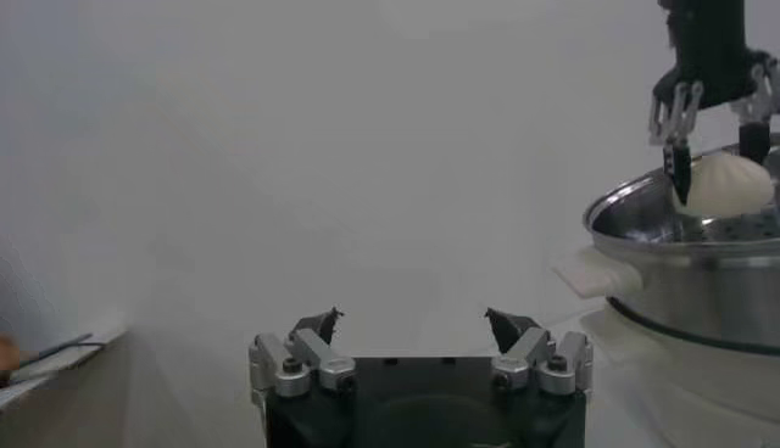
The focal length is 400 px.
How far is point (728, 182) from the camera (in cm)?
34.3
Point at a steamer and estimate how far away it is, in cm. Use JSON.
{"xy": [695, 262], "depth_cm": 26.2}
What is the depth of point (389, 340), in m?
0.663
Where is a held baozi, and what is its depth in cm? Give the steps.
Position in the image: (731, 183)
Edges: (722, 151), (722, 217)
Apparent span = 217 − 151 = 66 px
Physical span ≈ 5.8 cm
Distance = focal length × physical span ÷ apparent span = 400 × 5.8 ÷ 66 = 35.2 cm
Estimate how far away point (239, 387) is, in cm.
68.1
